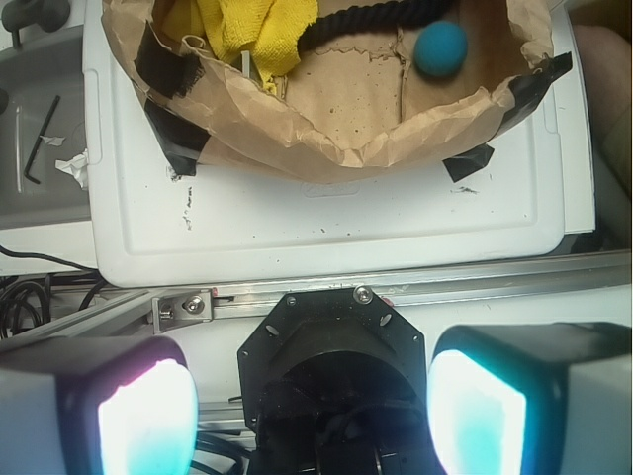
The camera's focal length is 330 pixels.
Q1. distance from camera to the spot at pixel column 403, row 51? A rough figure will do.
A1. approximately 27 cm

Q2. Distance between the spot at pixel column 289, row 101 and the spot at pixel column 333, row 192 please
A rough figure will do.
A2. approximately 9 cm

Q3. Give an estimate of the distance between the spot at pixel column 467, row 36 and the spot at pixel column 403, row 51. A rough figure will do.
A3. approximately 5 cm

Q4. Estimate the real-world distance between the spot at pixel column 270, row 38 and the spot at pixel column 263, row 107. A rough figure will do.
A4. approximately 13 cm

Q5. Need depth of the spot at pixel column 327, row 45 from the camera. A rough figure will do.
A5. approximately 28 cm

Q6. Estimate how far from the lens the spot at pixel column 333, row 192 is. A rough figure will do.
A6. approximately 30 cm

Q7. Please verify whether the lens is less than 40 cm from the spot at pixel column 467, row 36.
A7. yes

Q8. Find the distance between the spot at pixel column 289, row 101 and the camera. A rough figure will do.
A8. approximately 28 cm

